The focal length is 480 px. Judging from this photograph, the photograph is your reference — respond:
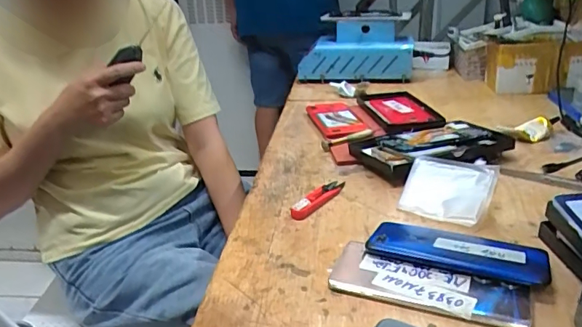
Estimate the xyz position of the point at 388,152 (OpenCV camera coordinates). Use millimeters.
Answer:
(126, -14, 622)

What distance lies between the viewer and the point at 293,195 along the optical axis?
577 mm

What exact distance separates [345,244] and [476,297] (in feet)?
0.430

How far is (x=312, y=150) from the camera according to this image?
2.297 feet

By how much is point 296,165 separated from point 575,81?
507mm

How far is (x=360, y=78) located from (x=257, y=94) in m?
0.845

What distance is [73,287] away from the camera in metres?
0.742

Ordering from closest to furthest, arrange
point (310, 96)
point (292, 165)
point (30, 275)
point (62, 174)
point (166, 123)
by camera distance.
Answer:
point (292, 165) → point (62, 174) → point (166, 123) → point (310, 96) → point (30, 275)

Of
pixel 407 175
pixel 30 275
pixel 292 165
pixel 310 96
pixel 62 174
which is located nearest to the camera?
pixel 407 175

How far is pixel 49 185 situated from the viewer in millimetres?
743

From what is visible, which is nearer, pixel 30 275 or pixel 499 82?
pixel 499 82

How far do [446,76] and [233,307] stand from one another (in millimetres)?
749

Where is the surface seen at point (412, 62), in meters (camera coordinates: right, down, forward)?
(0.240, -0.199, 0.959)

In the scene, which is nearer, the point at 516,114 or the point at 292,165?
the point at 292,165

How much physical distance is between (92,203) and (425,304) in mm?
541

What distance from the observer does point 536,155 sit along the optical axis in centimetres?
64.4

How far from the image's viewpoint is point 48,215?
0.756 metres

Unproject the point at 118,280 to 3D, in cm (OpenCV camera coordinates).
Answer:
(-25.1, 17.1, 70.7)

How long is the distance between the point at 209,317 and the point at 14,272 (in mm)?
1420

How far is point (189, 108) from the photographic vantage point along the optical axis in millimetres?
805

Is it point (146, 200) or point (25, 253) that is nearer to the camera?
point (146, 200)

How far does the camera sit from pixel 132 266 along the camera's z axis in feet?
2.342

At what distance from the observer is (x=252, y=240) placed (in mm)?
491
